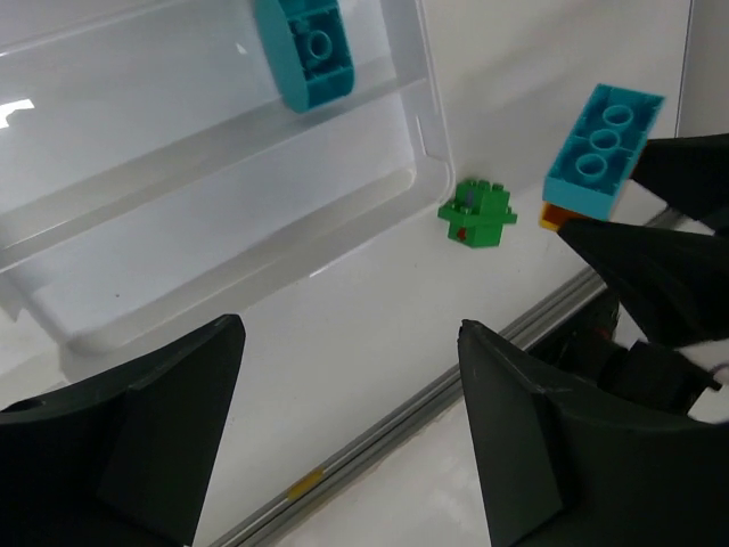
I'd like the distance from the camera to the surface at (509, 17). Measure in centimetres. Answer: 34.5 cm
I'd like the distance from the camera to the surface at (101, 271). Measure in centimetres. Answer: 25.1 cm
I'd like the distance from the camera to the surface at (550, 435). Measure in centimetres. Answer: 7.5 cm
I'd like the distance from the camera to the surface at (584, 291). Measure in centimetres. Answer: 54.5 cm
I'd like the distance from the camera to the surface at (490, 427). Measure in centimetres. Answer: 11.1 cm
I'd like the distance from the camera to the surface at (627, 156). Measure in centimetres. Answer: 20.6 cm
